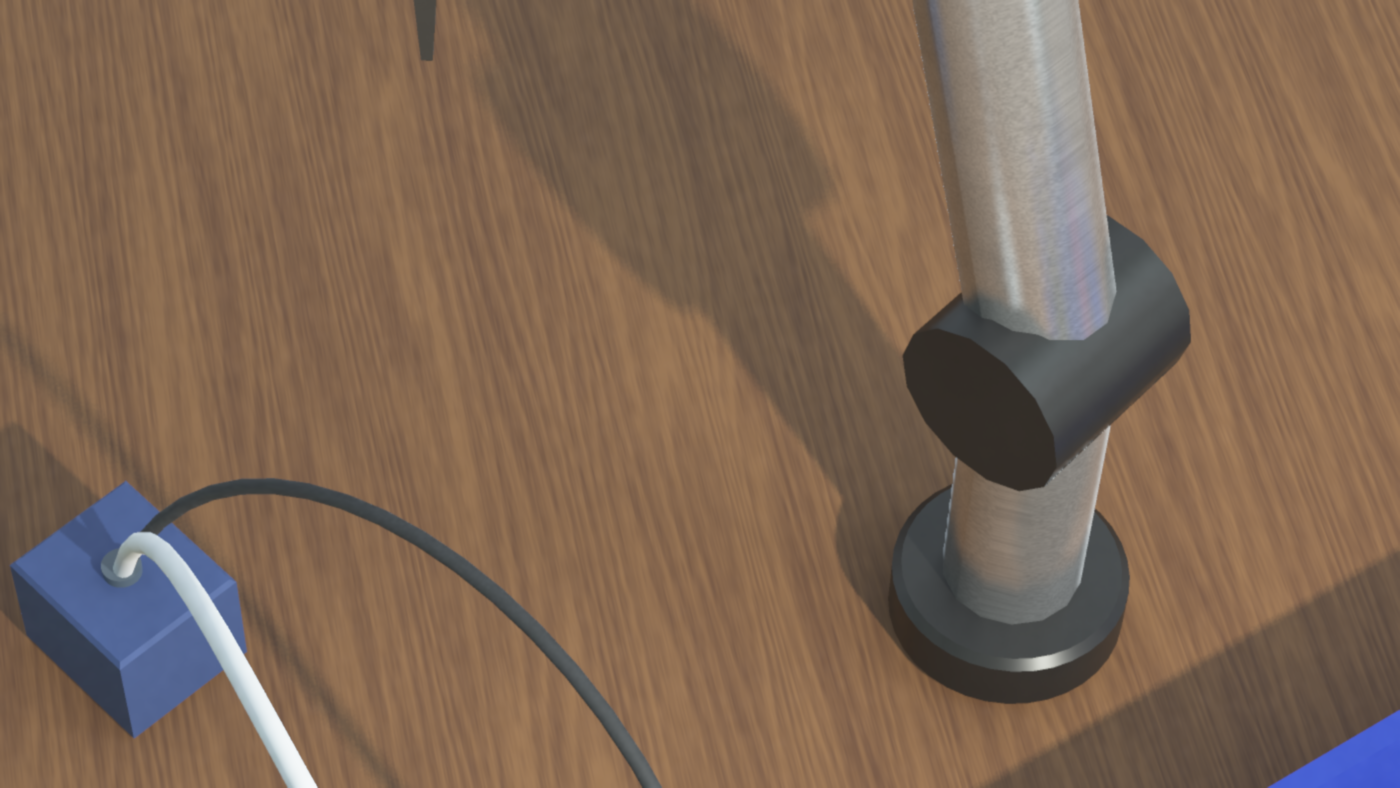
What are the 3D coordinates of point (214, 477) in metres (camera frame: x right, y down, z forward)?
(-0.227, 0.039, 1.641)

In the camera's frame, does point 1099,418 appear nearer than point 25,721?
Yes

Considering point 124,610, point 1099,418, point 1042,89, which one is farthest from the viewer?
point 124,610

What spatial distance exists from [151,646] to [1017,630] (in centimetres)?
37.9

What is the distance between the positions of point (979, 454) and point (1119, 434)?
0.23 metres

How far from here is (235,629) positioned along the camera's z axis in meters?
1.56

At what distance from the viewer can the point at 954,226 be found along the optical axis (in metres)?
1.39

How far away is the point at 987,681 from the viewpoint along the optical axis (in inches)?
61.37

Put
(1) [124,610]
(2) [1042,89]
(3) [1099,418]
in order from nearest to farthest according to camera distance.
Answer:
(2) [1042,89]
(3) [1099,418]
(1) [124,610]

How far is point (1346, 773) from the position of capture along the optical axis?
4.839 feet

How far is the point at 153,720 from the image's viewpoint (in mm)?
1556

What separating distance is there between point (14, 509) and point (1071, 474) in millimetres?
498

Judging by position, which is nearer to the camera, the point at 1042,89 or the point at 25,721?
the point at 1042,89

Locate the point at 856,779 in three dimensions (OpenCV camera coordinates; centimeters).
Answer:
(6.9, 17.0, 155.1)

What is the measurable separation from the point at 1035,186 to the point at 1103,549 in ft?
0.92

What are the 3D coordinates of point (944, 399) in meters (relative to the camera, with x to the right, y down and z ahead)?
(0.100, 0.002, 1.445)

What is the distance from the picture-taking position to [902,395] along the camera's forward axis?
1679 millimetres

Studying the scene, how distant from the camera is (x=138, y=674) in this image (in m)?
1.52

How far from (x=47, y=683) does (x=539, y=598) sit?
22.4 centimetres

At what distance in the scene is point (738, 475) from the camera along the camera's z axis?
1.65 metres

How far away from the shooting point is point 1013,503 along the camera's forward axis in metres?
1.49

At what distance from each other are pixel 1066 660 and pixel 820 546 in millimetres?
137

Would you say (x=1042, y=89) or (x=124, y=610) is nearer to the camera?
(x=1042, y=89)
